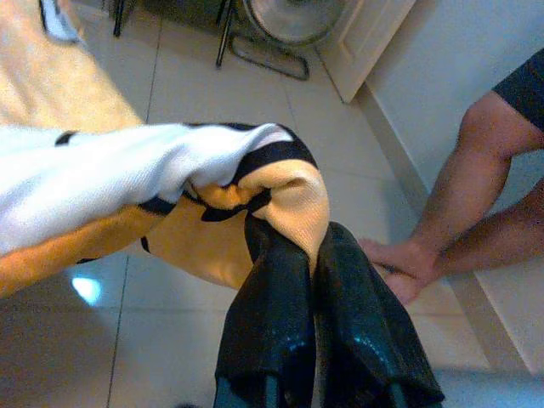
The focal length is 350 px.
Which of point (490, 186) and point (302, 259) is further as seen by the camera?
point (490, 186)

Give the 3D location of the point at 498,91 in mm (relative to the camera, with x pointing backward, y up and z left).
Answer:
(-656, 220, -430)

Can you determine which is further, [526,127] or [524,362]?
[524,362]

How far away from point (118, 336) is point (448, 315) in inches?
31.83

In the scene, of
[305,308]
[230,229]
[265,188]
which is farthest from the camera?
[230,229]

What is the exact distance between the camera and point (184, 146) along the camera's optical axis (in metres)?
0.084

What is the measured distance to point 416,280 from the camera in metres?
0.889

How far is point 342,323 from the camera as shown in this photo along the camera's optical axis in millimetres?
60

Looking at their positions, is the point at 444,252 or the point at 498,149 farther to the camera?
the point at 444,252

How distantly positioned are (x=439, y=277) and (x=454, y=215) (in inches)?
8.92

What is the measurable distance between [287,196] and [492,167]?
2.457 ft

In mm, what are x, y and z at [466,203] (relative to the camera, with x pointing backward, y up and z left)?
(-731, 6, -408)

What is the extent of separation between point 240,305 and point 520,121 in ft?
2.420

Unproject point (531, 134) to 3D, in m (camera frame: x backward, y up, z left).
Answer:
(-0.623, 0.130, -0.468)

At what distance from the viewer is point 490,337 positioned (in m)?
0.903

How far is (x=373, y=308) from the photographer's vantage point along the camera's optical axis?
6.2 cm

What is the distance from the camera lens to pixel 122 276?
2.348 ft

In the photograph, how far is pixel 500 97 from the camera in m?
0.647

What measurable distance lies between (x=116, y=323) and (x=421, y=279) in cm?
71.9

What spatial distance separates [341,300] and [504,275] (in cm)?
104.3

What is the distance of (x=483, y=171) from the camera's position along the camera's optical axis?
0.693 meters

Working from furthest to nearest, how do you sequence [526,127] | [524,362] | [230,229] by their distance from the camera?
[524,362] → [526,127] → [230,229]

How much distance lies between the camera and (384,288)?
0.069 metres
